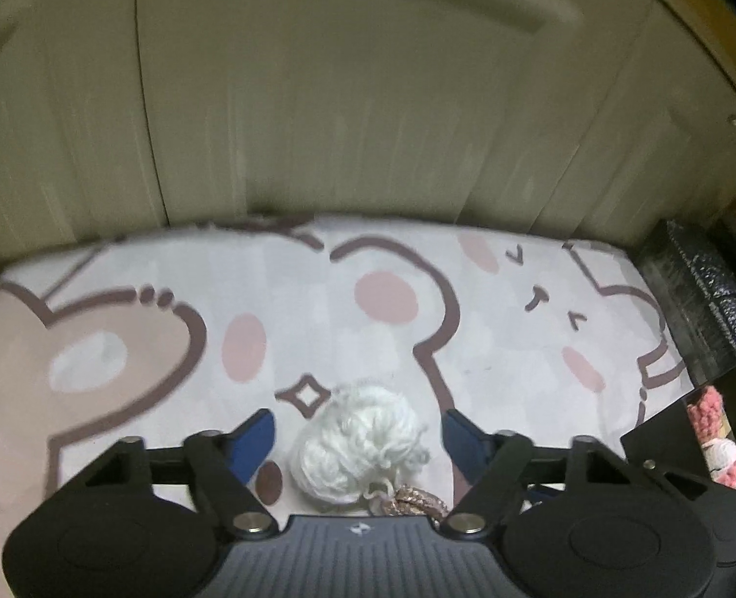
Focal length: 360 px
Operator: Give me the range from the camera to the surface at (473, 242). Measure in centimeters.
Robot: 31.0
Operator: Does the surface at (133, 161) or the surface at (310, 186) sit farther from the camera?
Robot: surface at (310, 186)
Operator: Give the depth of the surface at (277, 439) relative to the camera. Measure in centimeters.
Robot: 18.1
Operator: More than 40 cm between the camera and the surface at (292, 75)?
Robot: No.
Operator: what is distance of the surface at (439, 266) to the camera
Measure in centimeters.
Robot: 28.8
